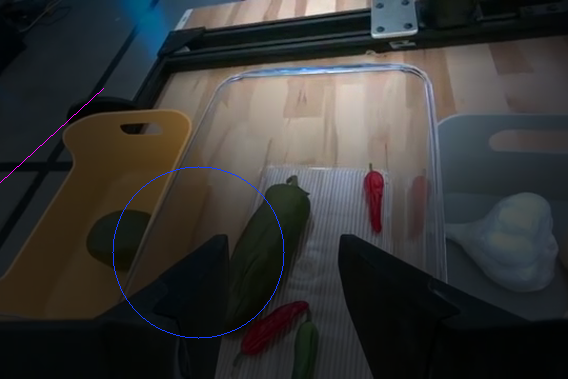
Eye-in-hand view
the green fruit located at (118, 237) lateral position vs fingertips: Left by 0.12 m.
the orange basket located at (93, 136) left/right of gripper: Left.
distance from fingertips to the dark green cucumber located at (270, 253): 0.15 m.
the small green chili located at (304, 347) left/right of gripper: Right.
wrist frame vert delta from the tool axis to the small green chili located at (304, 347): Down by 0.12 m.
